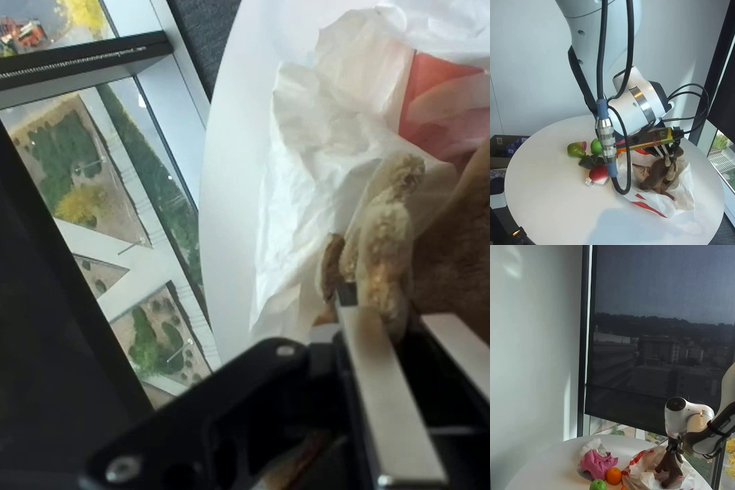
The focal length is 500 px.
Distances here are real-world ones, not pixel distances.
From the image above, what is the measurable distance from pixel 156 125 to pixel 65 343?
722 mm

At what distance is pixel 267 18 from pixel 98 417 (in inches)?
37.07

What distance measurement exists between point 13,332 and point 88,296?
6.14 inches

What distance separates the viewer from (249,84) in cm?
37.2

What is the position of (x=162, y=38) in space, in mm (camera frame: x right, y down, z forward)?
(-211, -536, 1319)

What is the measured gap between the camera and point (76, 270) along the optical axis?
3.435ft

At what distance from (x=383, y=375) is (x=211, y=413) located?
1.38 inches

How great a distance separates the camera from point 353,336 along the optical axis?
0.402ft

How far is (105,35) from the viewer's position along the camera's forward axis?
1400mm

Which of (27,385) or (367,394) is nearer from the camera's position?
(367,394)

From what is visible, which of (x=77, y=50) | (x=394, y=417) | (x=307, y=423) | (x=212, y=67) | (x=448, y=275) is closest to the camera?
(x=394, y=417)

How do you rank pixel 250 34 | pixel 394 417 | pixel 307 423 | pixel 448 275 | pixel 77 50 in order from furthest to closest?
pixel 77 50, pixel 250 34, pixel 448 275, pixel 307 423, pixel 394 417

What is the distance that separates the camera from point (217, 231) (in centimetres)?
46.6

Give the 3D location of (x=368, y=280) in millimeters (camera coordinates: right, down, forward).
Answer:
(32, 9, 128)

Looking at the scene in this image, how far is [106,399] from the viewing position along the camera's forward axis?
1078 millimetres

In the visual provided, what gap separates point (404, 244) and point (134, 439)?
0.078m

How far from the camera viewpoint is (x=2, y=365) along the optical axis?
951 millimetres

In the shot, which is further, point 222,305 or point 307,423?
point 222,305

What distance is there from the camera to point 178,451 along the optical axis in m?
0.084

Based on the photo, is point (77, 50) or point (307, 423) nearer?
point (307, 423)

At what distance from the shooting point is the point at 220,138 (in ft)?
1.354

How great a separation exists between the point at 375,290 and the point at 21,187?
3.221 feet

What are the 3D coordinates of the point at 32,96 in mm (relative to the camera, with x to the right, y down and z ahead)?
(-448, -315, 1098)
